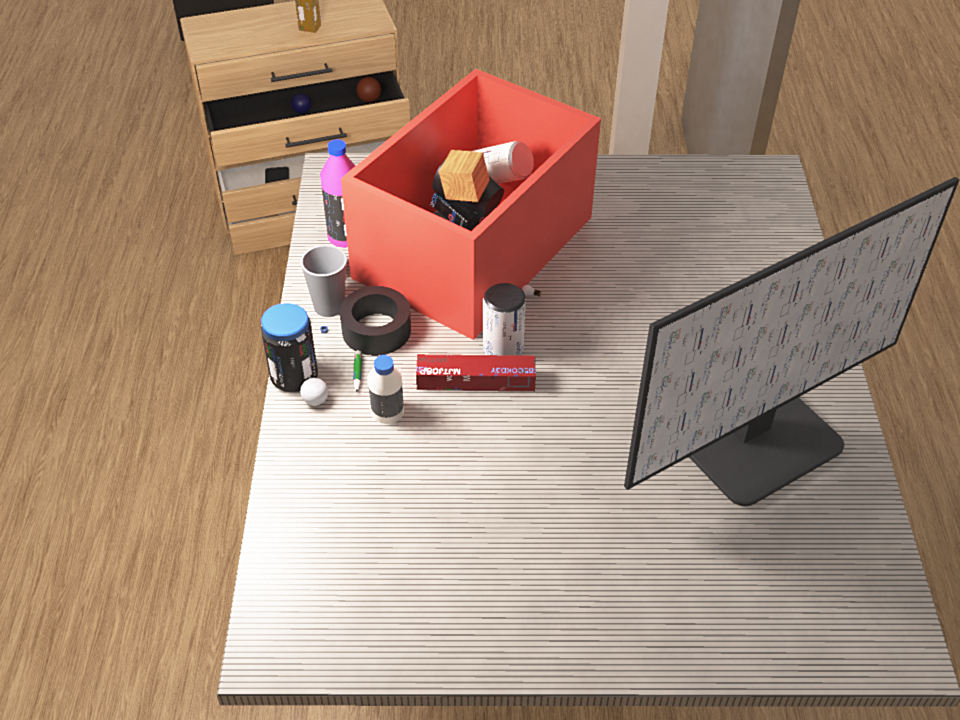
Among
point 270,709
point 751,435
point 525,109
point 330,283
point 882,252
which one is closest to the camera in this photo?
point 882,252

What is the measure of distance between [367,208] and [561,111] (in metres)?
0.39

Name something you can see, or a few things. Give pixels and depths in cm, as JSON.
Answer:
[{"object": "bottle", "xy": [385, 391], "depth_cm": 176.3}]

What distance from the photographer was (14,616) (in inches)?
97.79

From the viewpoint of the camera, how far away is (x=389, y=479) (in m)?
1.75

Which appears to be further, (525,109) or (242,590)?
(525,109)

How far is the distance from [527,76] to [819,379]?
2334mm

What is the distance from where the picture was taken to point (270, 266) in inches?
127.07

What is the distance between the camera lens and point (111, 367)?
9.742ft

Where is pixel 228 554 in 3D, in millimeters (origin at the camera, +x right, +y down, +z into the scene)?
(-556, 430, 2592)

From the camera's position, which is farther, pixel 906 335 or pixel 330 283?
pixel 906 335

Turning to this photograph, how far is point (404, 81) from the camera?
12.580ft

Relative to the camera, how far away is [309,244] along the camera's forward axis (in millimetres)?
2101

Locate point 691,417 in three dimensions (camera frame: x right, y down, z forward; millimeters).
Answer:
(290, 79, 1608)

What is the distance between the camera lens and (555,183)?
1949 millimetres

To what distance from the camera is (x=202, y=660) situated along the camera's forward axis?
241.6 cm

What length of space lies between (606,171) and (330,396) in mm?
748

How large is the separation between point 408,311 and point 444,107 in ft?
1.25
